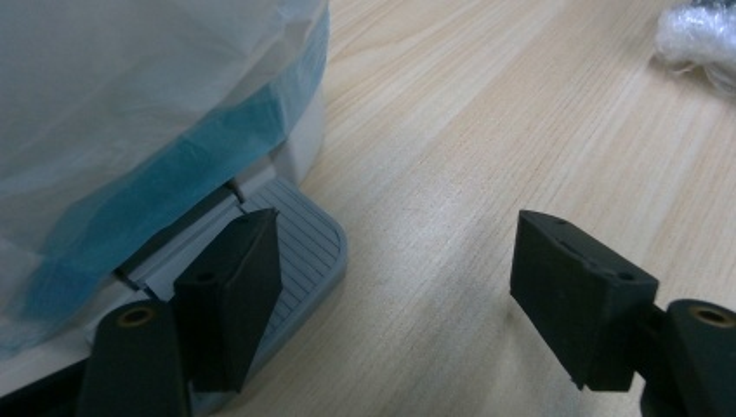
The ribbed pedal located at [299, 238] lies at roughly 5 inches from the camera.
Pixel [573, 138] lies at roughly 6 inches from the camera.
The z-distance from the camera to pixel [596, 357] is 3 inches.
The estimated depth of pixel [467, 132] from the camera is 6 inches.
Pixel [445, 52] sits 7 inches from the camera.
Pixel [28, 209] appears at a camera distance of 2 inches.
